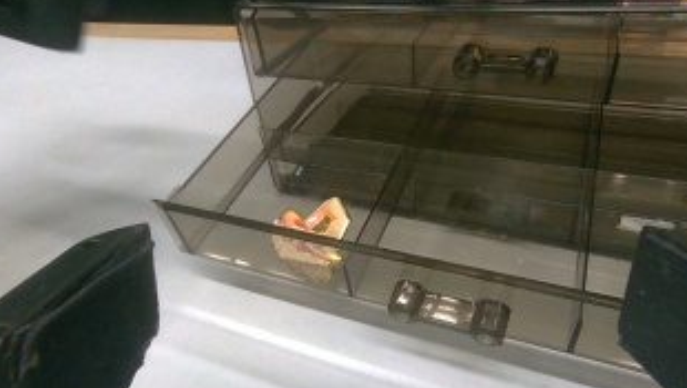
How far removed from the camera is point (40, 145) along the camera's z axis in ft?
1.164

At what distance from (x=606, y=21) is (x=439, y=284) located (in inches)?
4.06

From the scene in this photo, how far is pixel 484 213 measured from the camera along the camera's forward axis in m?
0.221

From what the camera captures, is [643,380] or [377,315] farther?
[377,315]

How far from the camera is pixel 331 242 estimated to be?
15.5 cm

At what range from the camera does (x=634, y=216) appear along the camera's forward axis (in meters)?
0.193

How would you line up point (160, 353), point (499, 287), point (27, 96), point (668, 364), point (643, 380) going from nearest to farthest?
point (668, 364), point (499, 287), point (643, 380), point (160, 353), point (27, 96)

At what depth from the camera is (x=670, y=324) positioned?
0.243 ft

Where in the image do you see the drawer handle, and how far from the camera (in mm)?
[448, 311], 142 mm

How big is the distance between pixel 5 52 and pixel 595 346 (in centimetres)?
65.5

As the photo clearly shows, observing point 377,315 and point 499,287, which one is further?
point 377,315

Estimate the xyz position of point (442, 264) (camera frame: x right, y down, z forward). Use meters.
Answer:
(0.029, 0.021, 0.141)

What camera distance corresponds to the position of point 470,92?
0.189 metres

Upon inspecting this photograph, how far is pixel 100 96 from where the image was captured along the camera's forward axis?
0.415 m

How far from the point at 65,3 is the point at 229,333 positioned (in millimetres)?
134

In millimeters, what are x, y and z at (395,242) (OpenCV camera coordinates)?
(25, 24, 233)

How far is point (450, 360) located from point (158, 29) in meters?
0.532

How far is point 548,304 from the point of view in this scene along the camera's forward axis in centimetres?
13.1
